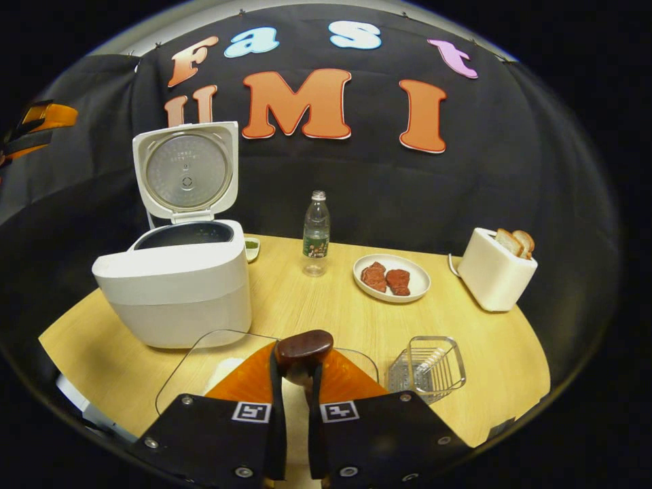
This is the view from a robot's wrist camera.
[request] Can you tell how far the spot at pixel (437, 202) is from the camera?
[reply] The spot at pixel (437, 202) sits about 26.3 inches away.
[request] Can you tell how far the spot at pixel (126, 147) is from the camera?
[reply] The spot at pixel (126, 147) sits about 23.0 inches away.
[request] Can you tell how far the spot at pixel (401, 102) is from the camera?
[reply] The spot at pixel (401, 102) sits about 20.4 inches away.
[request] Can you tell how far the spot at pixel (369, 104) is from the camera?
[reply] The spot at pixel (369, 104) sits about 21.1 inches away.
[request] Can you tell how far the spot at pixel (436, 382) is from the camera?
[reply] The spot at pixel (436, 382) sits about 9.6 inches away.
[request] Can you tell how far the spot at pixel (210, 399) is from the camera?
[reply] The spot at pixel (210, 399) sits about 2.3 inches away.
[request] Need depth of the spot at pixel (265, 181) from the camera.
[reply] About 27.6 inches from the camera.
